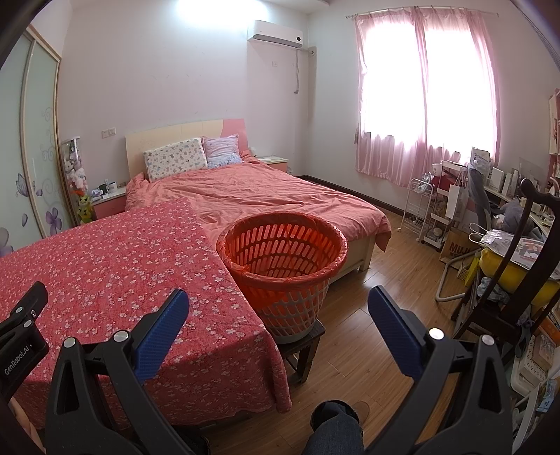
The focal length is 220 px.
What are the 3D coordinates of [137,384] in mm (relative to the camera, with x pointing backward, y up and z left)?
(-41, -47, 42)

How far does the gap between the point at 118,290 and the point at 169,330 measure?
0.294 meters

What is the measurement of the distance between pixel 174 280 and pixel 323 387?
0.752 m

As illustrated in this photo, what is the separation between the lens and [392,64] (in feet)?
5.328

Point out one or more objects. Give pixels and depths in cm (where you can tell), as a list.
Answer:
- chair (524,290)
- red flowered cloth (105,266): 32.1 cm
- orange-lined basket (284,259): 59.1 cm
- small dark stool (305,347)
- bed (266,196): 139.9 cm
- wire rack (420,207)

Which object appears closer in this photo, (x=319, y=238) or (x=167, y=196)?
(x=319, y=238)

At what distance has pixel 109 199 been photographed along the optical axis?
1578 millimetres

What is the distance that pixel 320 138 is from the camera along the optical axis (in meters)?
2.968

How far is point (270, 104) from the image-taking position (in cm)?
261.2

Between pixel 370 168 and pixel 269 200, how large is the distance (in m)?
1.681

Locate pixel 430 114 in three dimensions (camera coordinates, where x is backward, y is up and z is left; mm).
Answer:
(-1521, 1121, -1481)

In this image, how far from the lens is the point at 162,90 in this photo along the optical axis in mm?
1750

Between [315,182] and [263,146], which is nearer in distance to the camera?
[263,146]

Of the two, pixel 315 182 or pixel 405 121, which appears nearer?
pixel 405 121

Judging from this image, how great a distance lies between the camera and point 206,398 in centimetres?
23.1

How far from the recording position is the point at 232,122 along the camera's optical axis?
7.778 ft

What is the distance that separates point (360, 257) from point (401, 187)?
141.4 centimetres

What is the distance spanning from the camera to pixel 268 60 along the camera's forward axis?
2.275m
